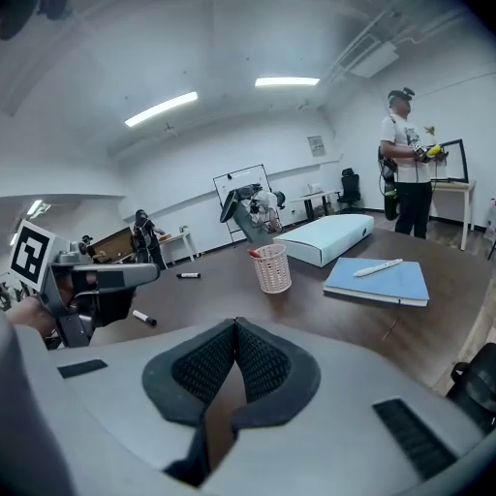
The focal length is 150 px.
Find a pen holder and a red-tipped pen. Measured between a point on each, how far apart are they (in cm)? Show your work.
Pen holder: at (270, 268), depth ≈ 32.5 cm
Red-tipped pen: at (256, 254), depth ≈ 34.1 cm
Offset across the image ≈ 4.5 cm
Depth offset = 34.1 - 32.5 = 1.6 cm
Distance = √(offset across the image² + depth offset²) = √(4.5² + 1.6²) = 4.8 cm
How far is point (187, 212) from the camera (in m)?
3.441
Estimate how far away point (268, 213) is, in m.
1.742
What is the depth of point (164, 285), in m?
0.596
